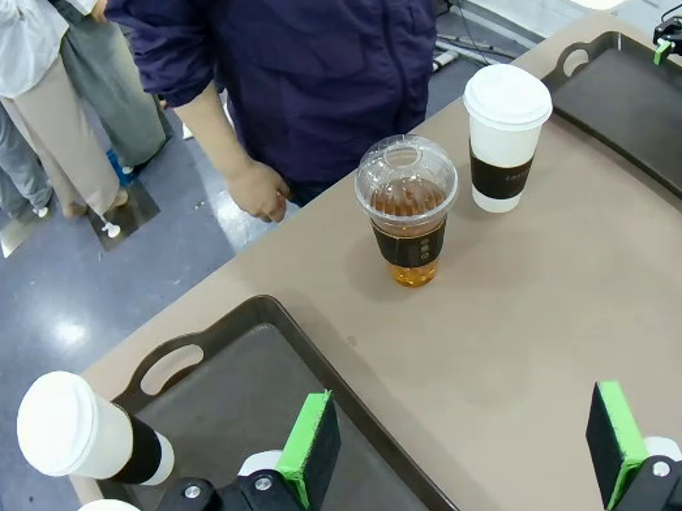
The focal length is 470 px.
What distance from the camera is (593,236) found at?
514mm

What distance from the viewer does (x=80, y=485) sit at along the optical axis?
448 millimetres

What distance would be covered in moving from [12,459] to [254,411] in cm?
157.9

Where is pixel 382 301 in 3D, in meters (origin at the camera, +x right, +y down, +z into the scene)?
(0.046, 0.051, 0.520)

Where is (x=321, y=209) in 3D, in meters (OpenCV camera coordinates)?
(-0.025, -0.059, 0.604)

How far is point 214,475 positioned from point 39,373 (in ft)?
5.053

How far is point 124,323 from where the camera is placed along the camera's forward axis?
1.608 metres

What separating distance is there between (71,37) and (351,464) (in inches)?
69.51

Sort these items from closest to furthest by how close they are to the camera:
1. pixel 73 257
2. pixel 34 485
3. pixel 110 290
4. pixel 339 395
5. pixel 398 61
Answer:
pixel 339 395, pixel 398 61, pixel 34 485, pixel 110 290, pixel 73 257

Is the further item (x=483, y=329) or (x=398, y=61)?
(x=398, y=61)

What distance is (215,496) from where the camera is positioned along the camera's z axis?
0.095 meters

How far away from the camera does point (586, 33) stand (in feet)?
2.402

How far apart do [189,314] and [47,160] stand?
1.491 meters

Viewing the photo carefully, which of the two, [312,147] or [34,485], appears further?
[34,485]

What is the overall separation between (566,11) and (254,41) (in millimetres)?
1914

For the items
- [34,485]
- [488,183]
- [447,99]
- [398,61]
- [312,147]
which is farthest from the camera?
[447,99]

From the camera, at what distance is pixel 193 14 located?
1.716 feet

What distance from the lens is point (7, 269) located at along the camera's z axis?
1888 mm

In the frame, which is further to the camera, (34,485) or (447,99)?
(447,99)

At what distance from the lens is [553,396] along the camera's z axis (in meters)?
0.429

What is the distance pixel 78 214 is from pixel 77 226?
0.055 m

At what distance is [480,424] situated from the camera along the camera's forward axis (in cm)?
43.0

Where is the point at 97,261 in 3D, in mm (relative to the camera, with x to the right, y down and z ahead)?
(-1017, 23, 1797)
